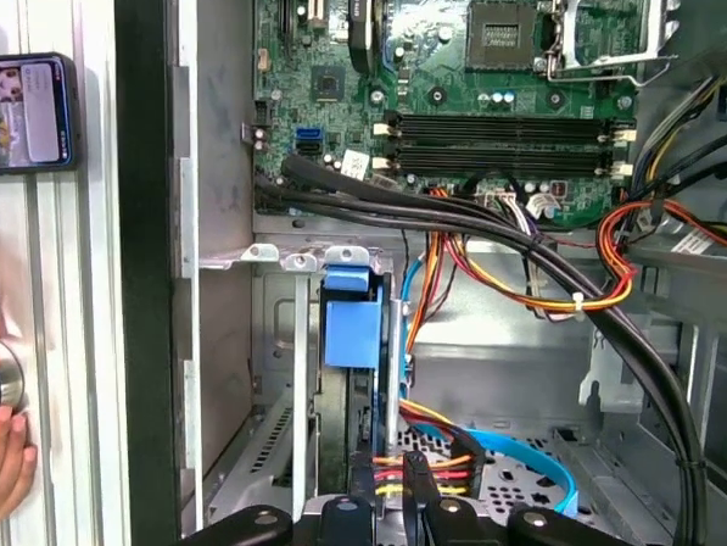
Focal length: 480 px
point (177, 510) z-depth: 18.7 cm
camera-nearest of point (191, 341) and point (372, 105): point (191, 341)
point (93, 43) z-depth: 33.8 cm
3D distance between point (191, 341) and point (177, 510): 6.7 cm
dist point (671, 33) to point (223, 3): 25.5 cm
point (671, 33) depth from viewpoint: 27.7 cm
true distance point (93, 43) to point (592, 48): 33.8 cm
